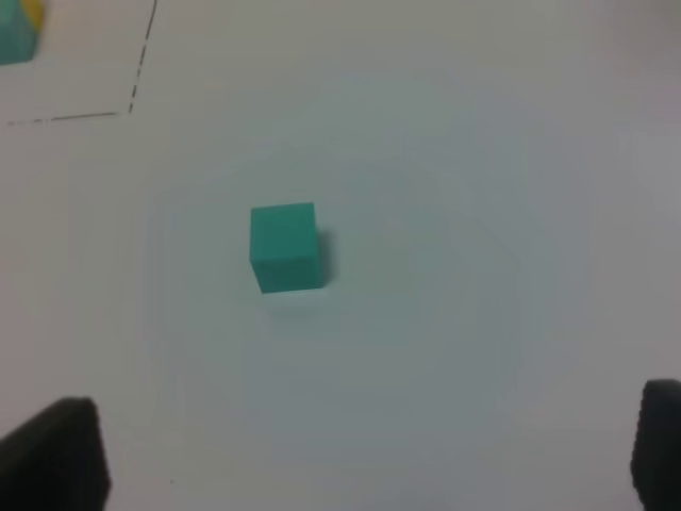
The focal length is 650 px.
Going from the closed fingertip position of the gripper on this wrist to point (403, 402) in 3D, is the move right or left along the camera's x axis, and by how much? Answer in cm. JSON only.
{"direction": "right", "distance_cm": 3.2}

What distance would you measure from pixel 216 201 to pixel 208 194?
10mm

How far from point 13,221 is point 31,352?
11.4 centimetres

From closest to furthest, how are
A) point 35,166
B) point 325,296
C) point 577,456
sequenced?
point 577,456 < point 325,296 < point 35,166

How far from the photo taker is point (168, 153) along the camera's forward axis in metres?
0.496

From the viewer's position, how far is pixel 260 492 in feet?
1.124

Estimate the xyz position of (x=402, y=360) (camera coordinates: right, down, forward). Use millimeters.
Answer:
(35, 61, 382)

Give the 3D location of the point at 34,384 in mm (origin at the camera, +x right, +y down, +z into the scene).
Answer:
(-183, 76, 390)

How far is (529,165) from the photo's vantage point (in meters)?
0.462

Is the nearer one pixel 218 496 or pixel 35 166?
pixel 218 496

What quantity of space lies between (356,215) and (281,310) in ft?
0.290

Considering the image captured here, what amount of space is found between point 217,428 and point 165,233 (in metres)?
0.150

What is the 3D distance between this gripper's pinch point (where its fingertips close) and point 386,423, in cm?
24.8

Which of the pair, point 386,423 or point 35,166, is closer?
point 386,423

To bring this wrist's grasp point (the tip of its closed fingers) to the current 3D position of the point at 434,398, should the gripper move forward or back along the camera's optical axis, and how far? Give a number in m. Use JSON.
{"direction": "forward", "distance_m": 0.246}

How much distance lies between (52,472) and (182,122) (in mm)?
443

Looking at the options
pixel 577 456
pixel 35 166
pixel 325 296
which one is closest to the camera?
pixel 577 456

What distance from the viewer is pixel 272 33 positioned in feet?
1.868

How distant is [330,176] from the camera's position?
1.544 ft

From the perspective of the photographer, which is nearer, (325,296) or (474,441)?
(474,441)

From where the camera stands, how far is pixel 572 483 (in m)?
0.334

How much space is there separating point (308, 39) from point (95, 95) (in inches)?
7.23

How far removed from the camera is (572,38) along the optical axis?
537 mm

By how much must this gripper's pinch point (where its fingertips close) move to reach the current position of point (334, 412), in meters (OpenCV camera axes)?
(-0.007, 0.058, 0.246)

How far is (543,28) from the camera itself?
0.546m

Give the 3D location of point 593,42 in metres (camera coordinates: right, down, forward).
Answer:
(0.204, -0.174, 0.533)

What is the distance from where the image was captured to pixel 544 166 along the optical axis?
1.510 feet
